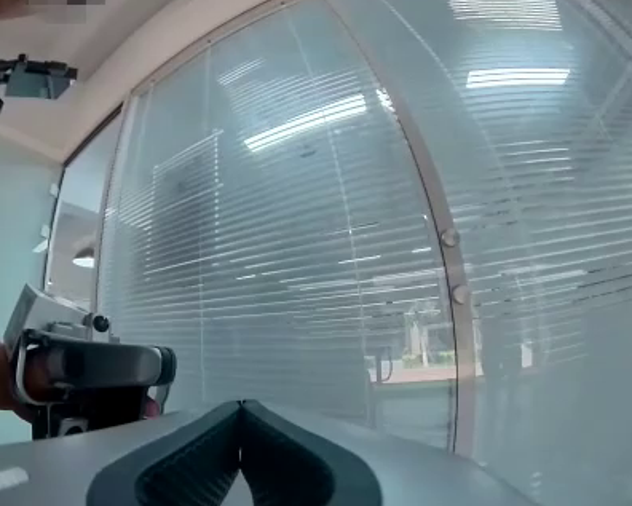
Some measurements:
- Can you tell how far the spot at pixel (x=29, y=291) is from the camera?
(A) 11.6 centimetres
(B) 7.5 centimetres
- A
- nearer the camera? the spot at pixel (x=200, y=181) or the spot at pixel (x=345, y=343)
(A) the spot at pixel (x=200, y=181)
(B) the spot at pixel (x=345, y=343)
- B
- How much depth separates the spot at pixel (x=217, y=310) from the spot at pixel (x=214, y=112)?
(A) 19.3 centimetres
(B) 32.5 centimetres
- A
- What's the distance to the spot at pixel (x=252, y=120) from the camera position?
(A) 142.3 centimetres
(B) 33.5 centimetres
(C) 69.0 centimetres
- C
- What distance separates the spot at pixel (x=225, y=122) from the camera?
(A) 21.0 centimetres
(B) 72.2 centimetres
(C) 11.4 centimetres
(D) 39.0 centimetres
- B
